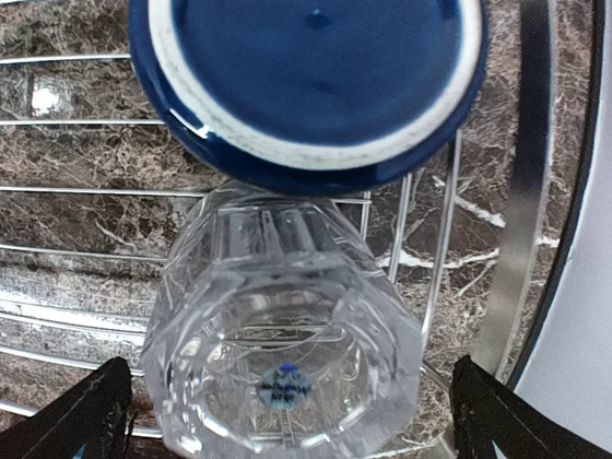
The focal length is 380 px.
how far to the navy mug at (312, 33) from the fingertips
Answer in m.
Around 0.088 m.

